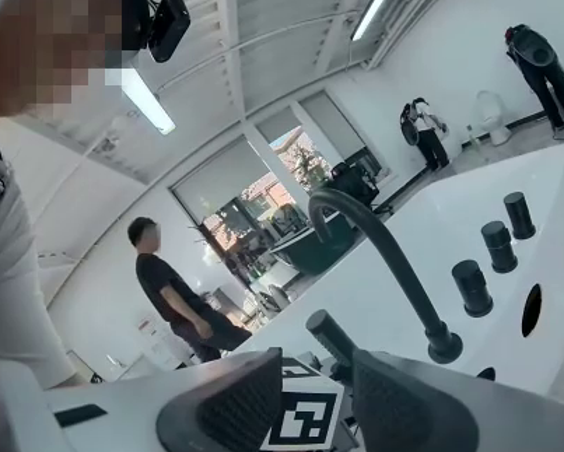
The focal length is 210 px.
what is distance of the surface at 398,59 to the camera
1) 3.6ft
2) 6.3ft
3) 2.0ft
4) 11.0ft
4)

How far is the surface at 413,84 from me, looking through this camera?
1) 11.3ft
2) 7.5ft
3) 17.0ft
1)

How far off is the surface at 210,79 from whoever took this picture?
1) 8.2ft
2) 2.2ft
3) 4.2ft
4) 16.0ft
1)

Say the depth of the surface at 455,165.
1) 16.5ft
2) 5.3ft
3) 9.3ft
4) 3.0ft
3)

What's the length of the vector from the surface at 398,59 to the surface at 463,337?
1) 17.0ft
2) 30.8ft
1)

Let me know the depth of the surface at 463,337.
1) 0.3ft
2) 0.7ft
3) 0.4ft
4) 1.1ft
2)

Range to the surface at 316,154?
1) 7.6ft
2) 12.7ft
2)

